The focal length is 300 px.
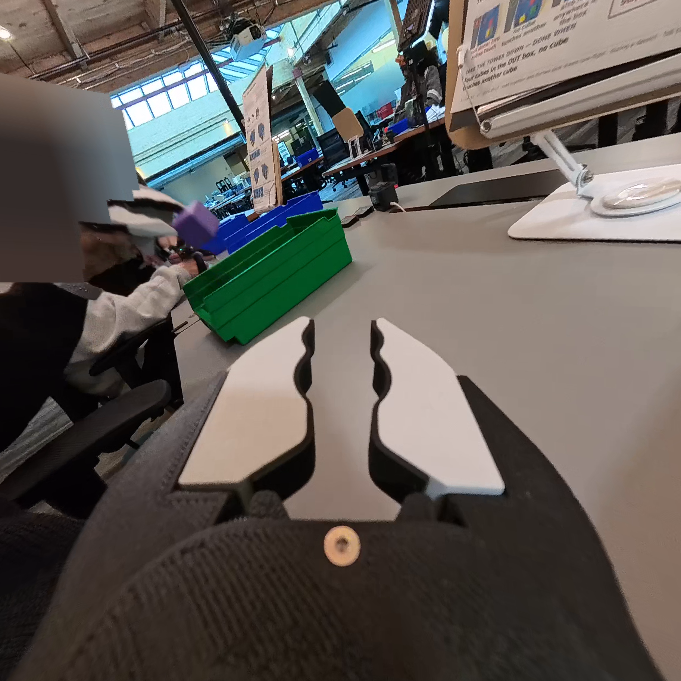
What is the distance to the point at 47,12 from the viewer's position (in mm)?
3564

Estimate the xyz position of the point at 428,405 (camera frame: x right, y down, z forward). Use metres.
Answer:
(0.025, 0.018, 0.084)

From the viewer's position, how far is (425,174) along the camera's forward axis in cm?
247.4

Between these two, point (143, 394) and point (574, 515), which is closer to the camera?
point (574, 515)

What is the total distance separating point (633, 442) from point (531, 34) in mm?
342

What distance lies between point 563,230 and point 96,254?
604mm

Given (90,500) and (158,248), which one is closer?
(90,500)

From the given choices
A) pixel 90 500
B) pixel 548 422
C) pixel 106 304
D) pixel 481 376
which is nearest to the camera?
pixel 548 422

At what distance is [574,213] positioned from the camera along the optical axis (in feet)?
1.208

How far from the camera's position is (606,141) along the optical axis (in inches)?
60.88

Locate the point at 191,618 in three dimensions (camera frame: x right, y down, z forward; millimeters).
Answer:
(-21, 39, 43)

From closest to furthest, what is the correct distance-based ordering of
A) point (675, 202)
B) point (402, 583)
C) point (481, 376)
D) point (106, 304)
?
point (402, 583)
point (481, 376)
point (675, 202)
point (106, 304)

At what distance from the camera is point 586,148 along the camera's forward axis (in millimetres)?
2091

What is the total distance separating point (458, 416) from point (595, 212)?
0.406 metres

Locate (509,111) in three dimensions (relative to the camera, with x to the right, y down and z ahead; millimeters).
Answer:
(166, -225, 291)

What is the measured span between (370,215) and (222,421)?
0.817m

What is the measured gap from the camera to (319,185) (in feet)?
14.776

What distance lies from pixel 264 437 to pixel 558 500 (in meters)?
0.065

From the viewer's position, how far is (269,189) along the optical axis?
119.1 cm

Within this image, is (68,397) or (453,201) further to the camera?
(68,397)

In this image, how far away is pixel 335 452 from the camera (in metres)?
0.256

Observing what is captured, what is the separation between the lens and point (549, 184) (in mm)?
466

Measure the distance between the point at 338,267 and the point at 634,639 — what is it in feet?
1.828
